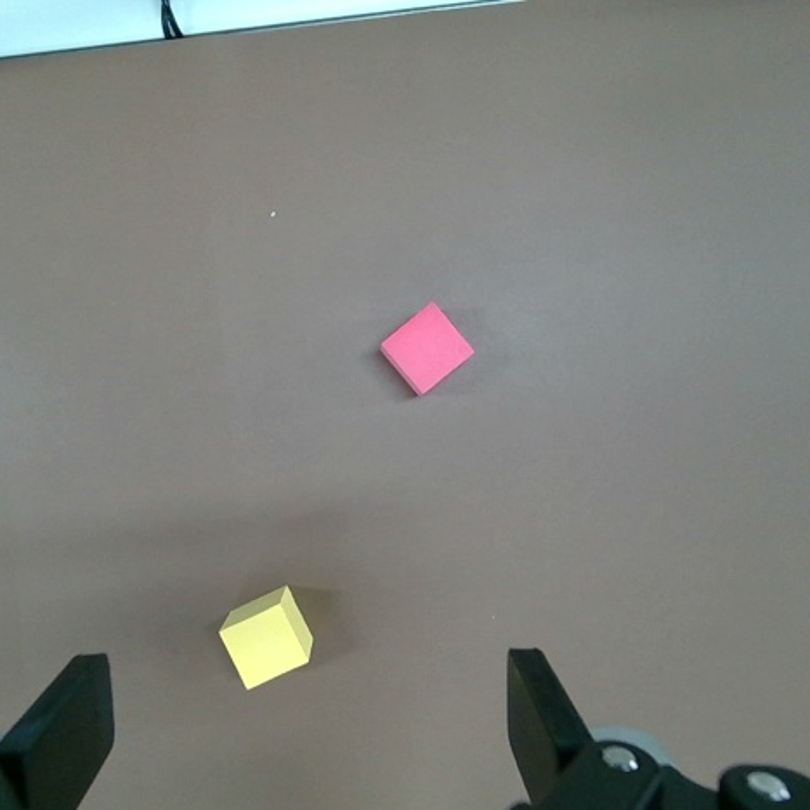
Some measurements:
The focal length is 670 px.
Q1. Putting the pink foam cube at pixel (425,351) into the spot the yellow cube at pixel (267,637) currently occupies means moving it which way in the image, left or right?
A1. left

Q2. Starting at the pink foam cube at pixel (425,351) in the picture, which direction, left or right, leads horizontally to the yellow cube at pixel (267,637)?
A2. left

